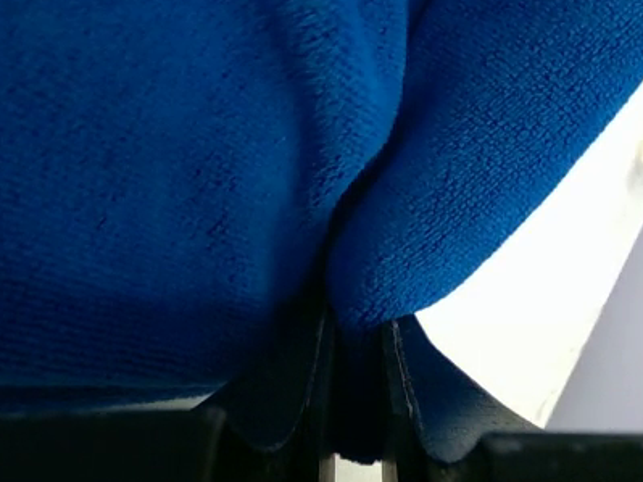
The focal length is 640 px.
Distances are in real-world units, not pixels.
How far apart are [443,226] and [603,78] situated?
0.142 ft

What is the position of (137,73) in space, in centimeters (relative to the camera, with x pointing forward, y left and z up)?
(8.8, 2.5, 2.3)

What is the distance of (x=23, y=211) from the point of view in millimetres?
82

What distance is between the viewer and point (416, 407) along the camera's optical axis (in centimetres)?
8.1

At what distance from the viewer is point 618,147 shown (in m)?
0.36

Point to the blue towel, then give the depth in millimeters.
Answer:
(142, 74), 89 millimeters

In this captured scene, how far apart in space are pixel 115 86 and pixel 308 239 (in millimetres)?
57

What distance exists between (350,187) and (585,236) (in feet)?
0.96

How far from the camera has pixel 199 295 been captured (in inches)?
4.44

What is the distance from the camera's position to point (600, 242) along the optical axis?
41.7 centimetres

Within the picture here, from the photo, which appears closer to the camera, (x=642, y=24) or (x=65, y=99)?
(x=65, y=99)

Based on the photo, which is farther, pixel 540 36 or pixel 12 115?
pixel 540 36

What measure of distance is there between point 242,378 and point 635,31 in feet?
0.32

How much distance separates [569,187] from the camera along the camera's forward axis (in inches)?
12.42

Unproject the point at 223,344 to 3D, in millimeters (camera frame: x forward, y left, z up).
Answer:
(120, 18, -19)

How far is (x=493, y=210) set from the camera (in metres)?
0.13

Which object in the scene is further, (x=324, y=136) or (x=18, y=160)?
(x=324, y=136)

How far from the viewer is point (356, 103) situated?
0.11m
